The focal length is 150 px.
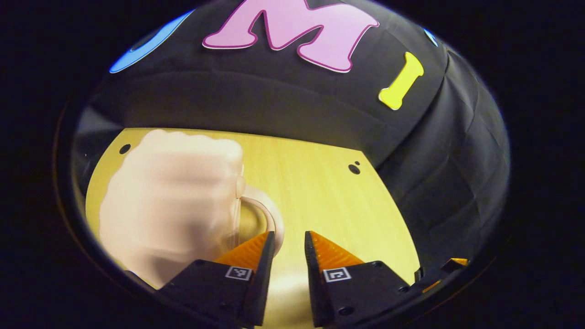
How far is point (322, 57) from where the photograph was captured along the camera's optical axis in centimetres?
25.5

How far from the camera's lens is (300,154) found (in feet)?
1.738

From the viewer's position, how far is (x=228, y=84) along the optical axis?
0.284 metres

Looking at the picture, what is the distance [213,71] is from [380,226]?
689mm

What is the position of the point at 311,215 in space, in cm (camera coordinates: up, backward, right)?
(-14.0, -35.9, 4.1)

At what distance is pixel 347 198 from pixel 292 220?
0.206 m

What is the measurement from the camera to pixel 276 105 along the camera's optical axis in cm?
38.3

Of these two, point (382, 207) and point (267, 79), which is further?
point (382, 207)

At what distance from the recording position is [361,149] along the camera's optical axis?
66.2 centimetres

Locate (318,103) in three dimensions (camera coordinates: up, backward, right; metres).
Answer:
(0.213, -0.397, 0.068)

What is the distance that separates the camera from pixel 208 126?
40.8 centimetres

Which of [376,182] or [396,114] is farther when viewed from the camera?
[376,182]

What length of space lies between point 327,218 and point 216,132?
0.471 m

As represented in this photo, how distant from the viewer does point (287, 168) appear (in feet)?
1.498

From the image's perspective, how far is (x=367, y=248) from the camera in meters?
0.322

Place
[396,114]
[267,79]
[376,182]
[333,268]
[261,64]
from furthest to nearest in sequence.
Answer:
[376,182], [396,114], [267,79], [261,64], [333,268]

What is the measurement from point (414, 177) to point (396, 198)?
20.1 centimetres

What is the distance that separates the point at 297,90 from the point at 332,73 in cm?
11.0

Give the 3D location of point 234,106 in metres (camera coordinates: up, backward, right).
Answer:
(0.193, -0.357, -0.171)

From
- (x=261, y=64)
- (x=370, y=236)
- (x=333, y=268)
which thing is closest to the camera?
(x=333, y=268)

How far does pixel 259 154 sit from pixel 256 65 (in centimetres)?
30.5

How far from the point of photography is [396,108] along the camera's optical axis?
1.423 ft

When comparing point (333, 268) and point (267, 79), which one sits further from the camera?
point (267, 79)
